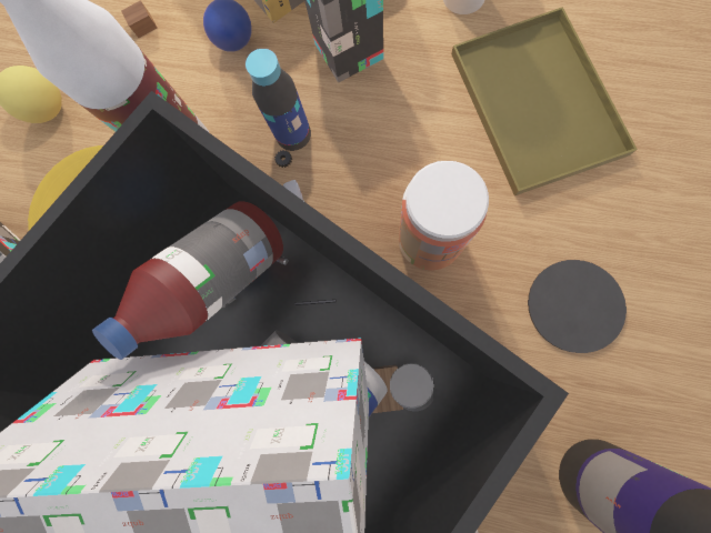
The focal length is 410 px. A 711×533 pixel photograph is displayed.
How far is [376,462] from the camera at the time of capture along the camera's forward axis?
439 mm

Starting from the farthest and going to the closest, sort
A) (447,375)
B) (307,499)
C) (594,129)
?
1. (594,129)
2. (447,375)
3. (307,499)

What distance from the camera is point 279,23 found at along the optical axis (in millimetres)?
549

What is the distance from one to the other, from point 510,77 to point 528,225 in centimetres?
18.8

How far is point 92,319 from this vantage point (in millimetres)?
453

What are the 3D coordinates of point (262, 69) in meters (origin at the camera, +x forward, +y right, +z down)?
(0.385, -0.086, -0.183)

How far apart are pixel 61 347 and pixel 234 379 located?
264 millimetres

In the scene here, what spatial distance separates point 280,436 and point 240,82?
0.47 m

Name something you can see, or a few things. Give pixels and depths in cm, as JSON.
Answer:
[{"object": "ball", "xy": [227, 24], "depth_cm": 49.6}, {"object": "bottle", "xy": [192, 279], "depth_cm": 32.0}, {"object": "coaster", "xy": [577, 307], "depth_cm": 45.2}, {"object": "jar", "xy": [441, 213], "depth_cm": 34.0}]

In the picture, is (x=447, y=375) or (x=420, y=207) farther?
(x=447, y=375)

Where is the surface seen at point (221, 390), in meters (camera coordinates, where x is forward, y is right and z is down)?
(0.286, -0.092, 0.085)

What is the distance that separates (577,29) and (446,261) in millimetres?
354

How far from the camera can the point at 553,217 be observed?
475 millimetres

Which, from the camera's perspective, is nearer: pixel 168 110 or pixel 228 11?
pixel 168 110

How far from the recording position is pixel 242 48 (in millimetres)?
547

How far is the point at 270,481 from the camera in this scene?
20.2 cm

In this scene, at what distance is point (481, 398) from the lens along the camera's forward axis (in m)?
0.41

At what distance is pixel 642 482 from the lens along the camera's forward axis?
314 millimetres
